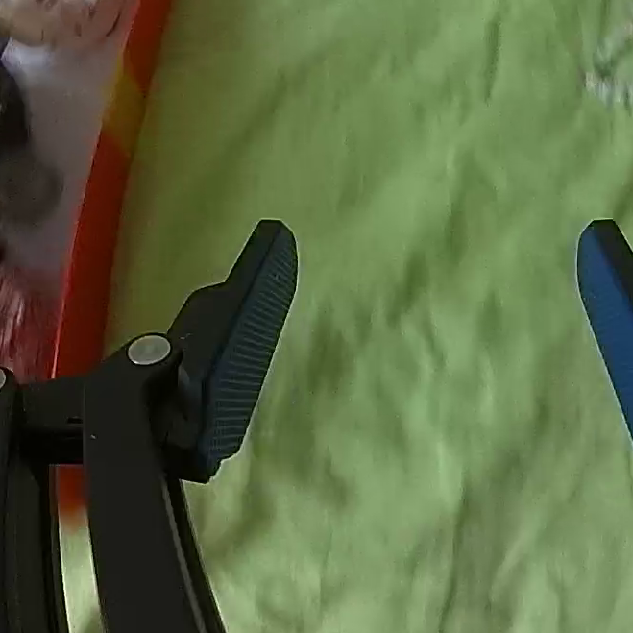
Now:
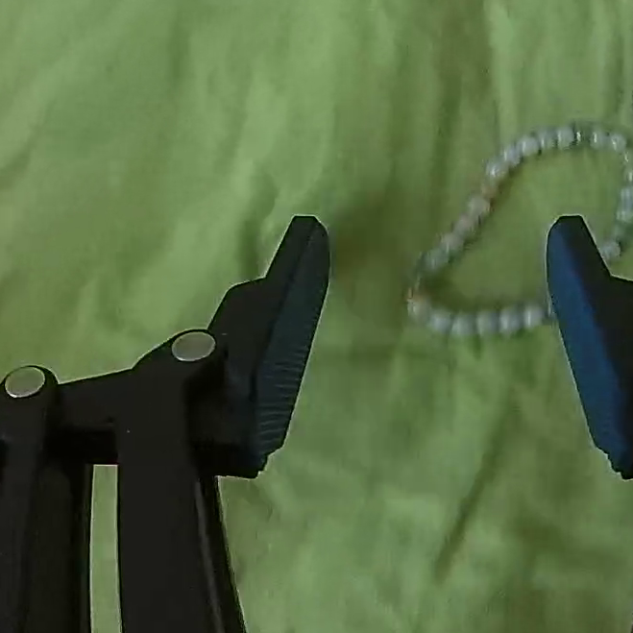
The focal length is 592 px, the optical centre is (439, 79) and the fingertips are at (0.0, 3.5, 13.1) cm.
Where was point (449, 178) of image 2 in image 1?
[610, 11]
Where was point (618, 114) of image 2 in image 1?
out of view
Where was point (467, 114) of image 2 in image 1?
out of view
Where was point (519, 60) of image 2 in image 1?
out of view
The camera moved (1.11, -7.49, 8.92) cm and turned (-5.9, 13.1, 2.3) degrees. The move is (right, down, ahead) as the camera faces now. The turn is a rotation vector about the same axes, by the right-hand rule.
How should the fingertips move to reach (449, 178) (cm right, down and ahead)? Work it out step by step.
In image 1: (610, 11)
Lens distortion: small
With the camera's turn undone = (610, 11) rotated by (5.9, -13.1, -2.3) degrees = (468, -52)
Parallax in y = -52 - 178 = -230 px
Pixels from centre = -52 - 79 = -131 px
Depth = (focal length * move down - pixels from centre * move ahead) / parallax = (592 * (-7.49) - (-131) * 8.92) / (-230) = (-4434.08 - (-1168.52)) / (-230) = -3265.56 / (-230) = 14.2 cm
Right of the camera = (x - centre x) * depth / focal length = (449 - 439) * 14.2 / 592 = 0.2 cm
Down from the camera = (y - centre y) * depth / focal length = (178 - 79) * 14.2 / 592 = 2.4 cm
Offset = (right, down, depth) - fingertips = (0.2, 2.4, 14.2) - (0.0, 3.5, 13.1) = (0.2, -1.1, 1.1) cm
Would closing now pinch that exact spot? maybe
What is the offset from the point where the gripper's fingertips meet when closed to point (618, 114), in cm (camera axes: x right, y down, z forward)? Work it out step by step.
In image 1: out of view, so can't triangulate
Depth by eye ≈ 15.9 cm
Right of the camera ≈ 5.0 cm
Down from the camera ≈ 1.0 cm
Offset = (right, down, depth) - fingertips = (5.0, 1.0, 15.9) - (0.0, 3.5, 13.1) = (5.0, -2.5, 2.8) cm
Would closing now pinch that exact spot? no
